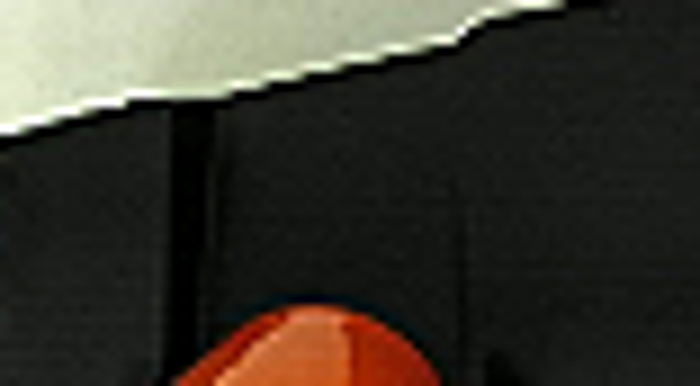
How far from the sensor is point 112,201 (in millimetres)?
550

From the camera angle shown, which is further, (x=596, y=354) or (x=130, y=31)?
(x=130, y=31)

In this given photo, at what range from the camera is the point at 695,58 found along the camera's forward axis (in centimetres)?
40.9

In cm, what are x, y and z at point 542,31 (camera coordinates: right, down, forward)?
(10.2, -8.5, 43.9)

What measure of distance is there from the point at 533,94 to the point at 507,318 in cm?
11.9

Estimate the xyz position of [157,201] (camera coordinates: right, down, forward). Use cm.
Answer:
(-12.7, 0.6, 53.5)

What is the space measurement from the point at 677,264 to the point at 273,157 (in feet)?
0.900

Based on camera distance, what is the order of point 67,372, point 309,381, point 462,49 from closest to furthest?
point 309,381 < point 462,49 < point 67,372

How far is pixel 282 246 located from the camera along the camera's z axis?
0.529 m

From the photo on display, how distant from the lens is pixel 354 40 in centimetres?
81.3

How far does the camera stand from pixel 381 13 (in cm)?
80.6

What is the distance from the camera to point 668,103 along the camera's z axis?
1.342ft

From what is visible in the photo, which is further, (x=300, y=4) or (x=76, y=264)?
(x=300, y=4)

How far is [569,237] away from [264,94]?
10.20 inches

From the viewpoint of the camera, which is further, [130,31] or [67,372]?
[130,31]

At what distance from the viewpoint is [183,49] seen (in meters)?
0.887

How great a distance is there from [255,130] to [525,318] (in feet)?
0.822

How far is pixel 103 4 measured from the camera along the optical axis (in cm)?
93.6

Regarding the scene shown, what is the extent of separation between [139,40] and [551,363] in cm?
66.2

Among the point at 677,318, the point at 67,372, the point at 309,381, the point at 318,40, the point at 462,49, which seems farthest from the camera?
the point at 318,40

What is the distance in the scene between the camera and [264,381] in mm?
160

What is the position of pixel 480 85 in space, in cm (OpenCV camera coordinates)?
(7.0, -5.8, 44.5)

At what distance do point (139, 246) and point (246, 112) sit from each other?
0.403 ft
